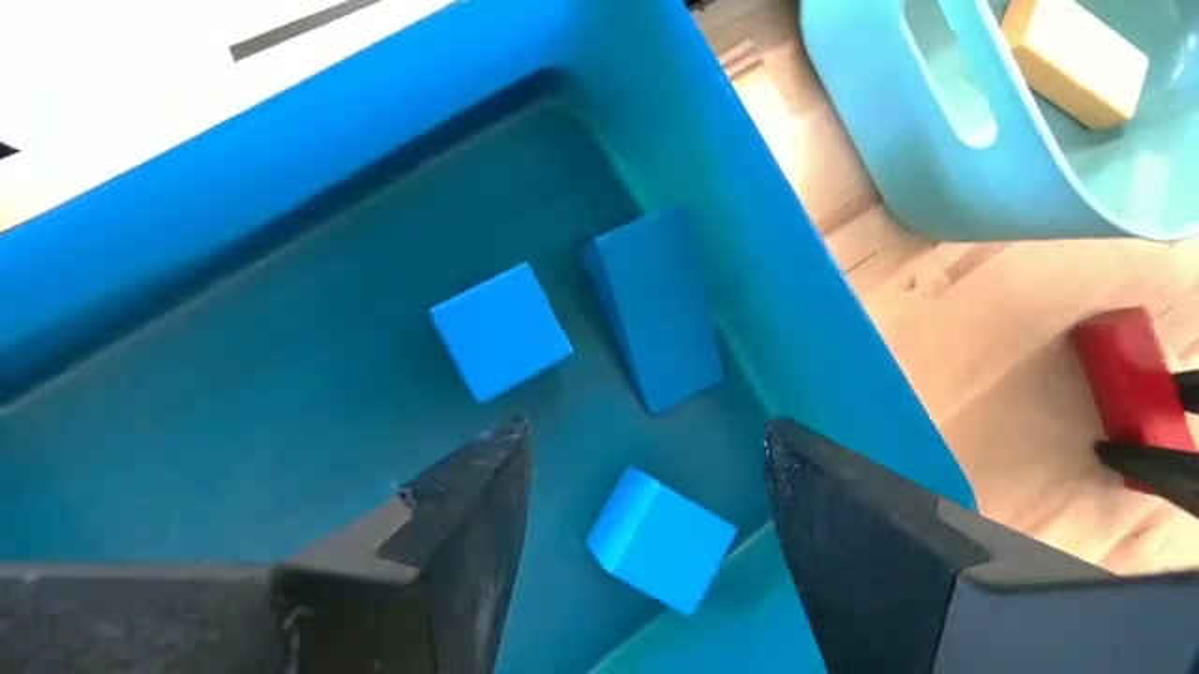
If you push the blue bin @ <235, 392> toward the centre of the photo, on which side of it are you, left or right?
left
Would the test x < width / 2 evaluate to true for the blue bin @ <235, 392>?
yes
